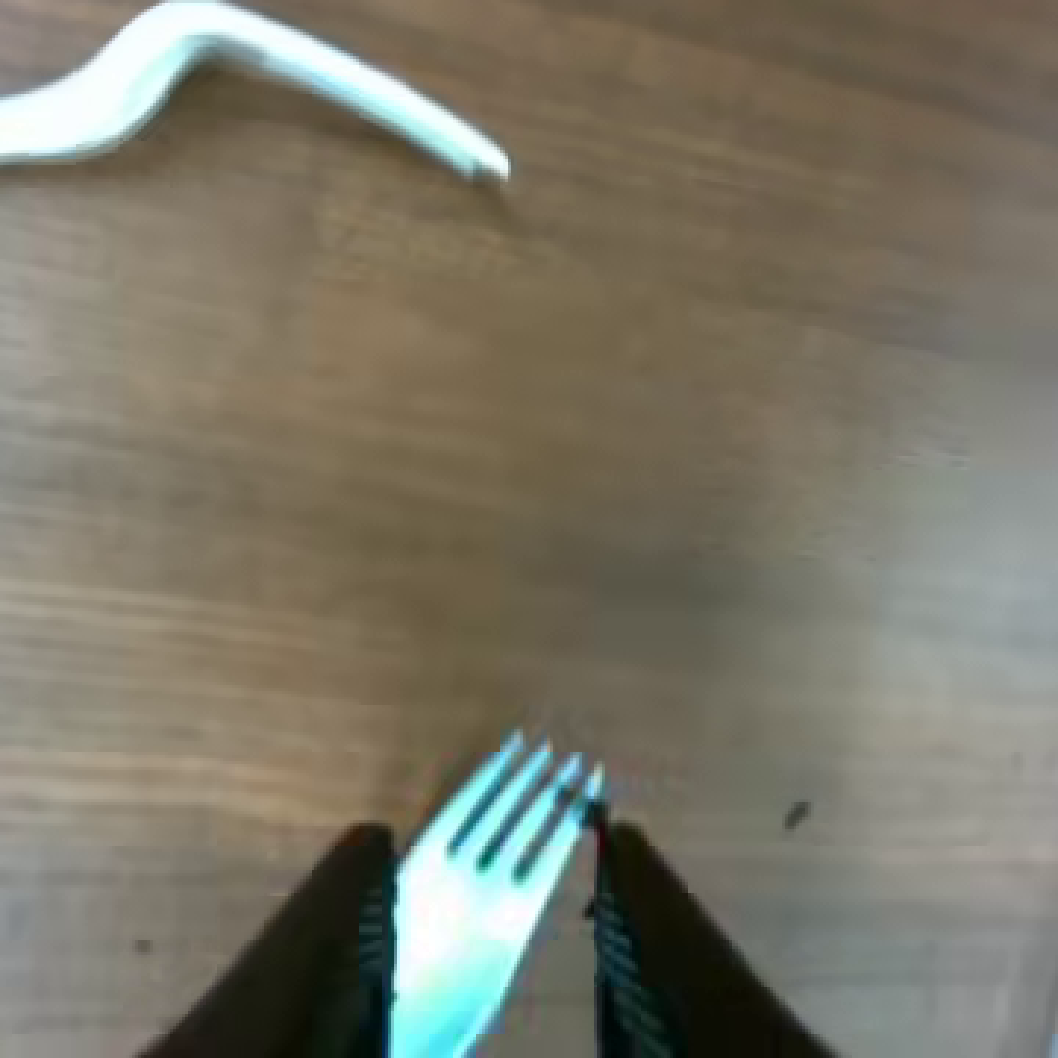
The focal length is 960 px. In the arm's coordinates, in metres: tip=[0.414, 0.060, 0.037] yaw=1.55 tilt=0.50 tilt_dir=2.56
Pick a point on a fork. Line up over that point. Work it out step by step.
Fork: at (477, 880)
Spot straight below the gripper: (395, 733)
Gap right in the picture: about 0.014 m
Gap up in the picture: about -0.025 m
Picture right, in the arm's axes = (cos(yaw), sin(yaw)) = (cos(1.55), sin(1.55)) = (0.021, 1.000)
Picture up, in the arm's axes = (-sin(yaw), cos(yaw)) = (-1.000, 0.021)
Move = gap right * picture right + gap up * picture up = 0.014 * (0.021, 1.000) + (-0.025) * (-1.000, 0.021) = (0.025, 0.013) m
Target = tip + move = (0.414, 0.060) + (0.025, 0.013) = (0.439, 0.073) m
Distance to move = sqrt(0.025^2 + 0.013^2) = 0.028 m
Already lined up (within 0.02 m)? 0.028 >= 0.02, so no
